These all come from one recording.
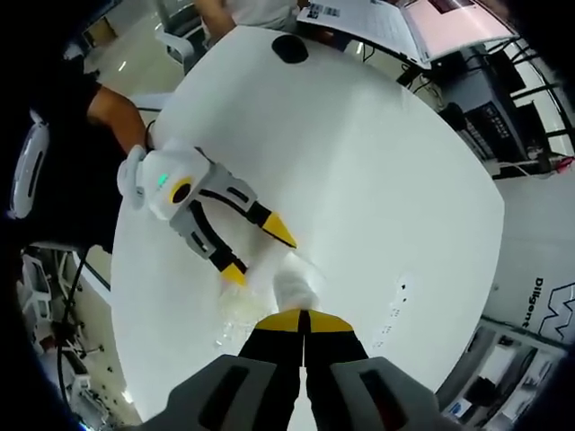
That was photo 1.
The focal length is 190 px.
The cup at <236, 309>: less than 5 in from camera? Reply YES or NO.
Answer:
NO
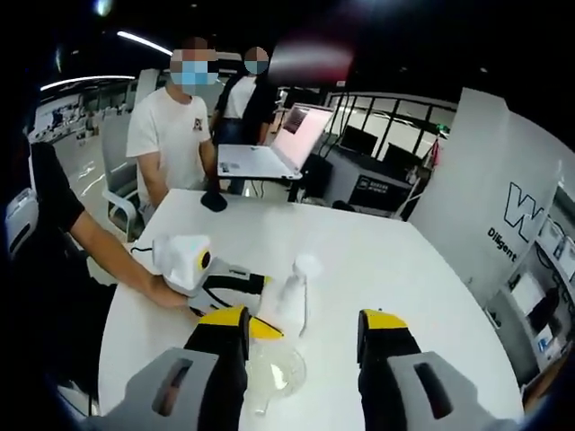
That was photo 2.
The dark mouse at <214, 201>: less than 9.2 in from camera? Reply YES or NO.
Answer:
NO
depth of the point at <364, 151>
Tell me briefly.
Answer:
Maybe 104.1 in.
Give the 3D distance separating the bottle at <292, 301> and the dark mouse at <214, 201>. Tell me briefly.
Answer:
17.9 in or so.
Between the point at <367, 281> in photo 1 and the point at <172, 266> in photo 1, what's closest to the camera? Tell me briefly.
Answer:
Should be the point at <172, 266> in photo 1.
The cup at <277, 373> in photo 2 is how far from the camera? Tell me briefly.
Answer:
Approximately 8.9 in.
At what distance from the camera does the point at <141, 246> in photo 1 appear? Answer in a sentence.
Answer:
I'd say 9.7 in.
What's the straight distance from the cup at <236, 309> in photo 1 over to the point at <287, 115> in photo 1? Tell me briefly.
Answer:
Approximately 13.6 in.
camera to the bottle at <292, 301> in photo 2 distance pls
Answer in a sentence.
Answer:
Its depth is about 8.2 in.
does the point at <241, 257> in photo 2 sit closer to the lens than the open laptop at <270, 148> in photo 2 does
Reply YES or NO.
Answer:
YES
